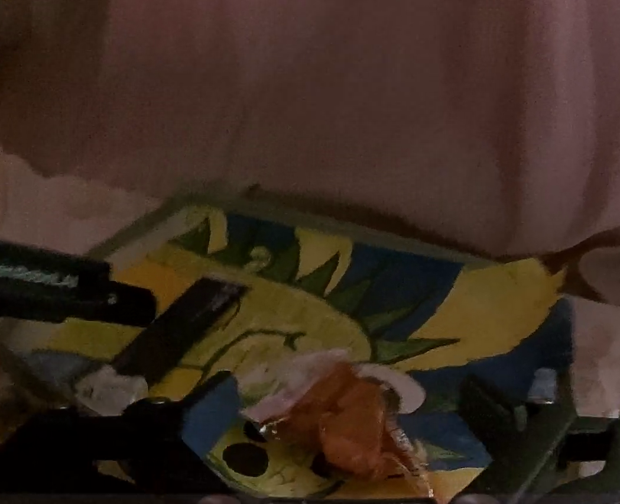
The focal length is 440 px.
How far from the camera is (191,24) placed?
50.7 centimetres

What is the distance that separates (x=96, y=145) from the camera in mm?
618

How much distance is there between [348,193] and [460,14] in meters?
0.218

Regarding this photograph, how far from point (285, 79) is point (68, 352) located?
38.1 centimetres

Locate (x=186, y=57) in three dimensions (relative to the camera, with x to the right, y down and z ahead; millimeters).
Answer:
(-167, -257, 530)

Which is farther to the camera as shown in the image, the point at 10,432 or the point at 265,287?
the point at 265,287

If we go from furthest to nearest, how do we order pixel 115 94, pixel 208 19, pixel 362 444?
pixel 115 94, pixel 208 19, pixel 362 444

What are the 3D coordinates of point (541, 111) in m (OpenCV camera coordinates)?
(0.196, -0.124, 0.331)

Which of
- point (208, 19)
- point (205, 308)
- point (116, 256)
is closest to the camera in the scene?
point (205, 308)

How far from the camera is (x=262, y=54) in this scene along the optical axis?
0.499 m

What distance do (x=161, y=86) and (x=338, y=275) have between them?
1.273 ft

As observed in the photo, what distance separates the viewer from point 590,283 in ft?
1.217

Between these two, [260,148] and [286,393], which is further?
[260,148]

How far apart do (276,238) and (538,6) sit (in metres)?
0.311

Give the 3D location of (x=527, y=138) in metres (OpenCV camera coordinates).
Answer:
(0.190, -0.103, 0.349)

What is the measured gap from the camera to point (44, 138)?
2.173 feet

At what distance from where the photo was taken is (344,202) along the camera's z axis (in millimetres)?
458

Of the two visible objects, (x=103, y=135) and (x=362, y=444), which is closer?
(x=362, y=444)

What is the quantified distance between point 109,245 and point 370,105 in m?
0.298

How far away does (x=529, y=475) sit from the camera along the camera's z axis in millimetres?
59

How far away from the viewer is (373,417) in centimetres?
20.8

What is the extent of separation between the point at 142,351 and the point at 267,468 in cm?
11.8

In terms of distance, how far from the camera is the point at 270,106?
513 millimetres
